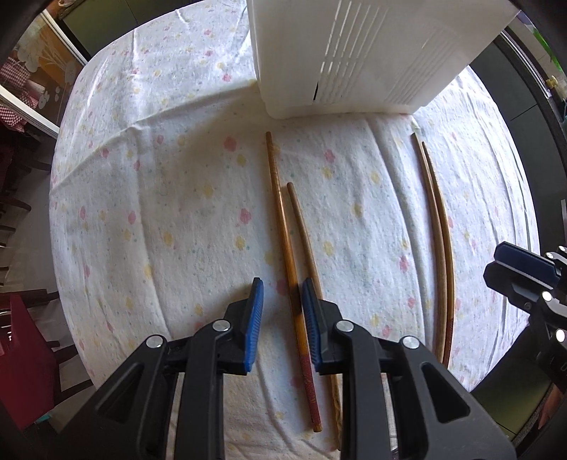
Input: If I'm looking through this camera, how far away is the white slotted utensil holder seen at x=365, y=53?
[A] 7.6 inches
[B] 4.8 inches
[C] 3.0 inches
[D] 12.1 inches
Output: C
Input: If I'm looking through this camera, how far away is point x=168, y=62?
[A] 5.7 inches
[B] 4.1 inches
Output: A
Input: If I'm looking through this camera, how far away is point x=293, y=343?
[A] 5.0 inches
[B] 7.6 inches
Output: A
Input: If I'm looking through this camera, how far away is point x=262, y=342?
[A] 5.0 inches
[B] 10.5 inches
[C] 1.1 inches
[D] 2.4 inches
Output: A
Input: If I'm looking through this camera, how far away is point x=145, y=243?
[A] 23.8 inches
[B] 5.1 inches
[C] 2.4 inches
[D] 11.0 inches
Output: B
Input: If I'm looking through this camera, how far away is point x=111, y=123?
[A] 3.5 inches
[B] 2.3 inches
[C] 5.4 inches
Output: C
